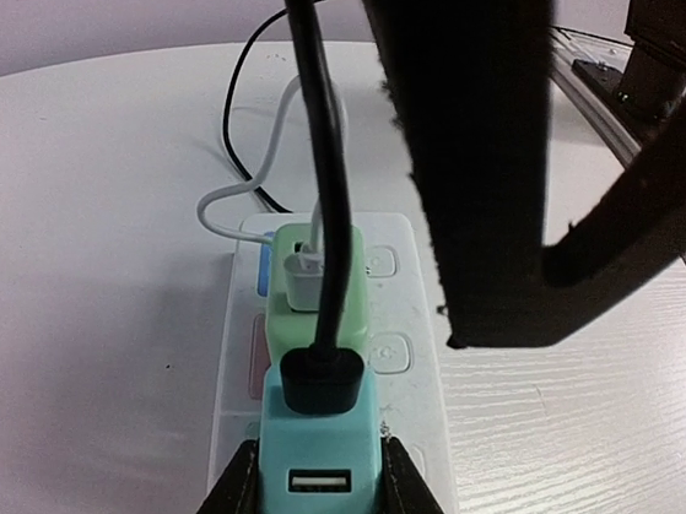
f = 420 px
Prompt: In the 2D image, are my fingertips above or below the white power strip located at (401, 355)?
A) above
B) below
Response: B

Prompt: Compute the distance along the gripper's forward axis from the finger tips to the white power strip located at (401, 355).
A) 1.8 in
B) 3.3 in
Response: A

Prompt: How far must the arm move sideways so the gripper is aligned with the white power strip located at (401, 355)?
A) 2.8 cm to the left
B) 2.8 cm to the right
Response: B

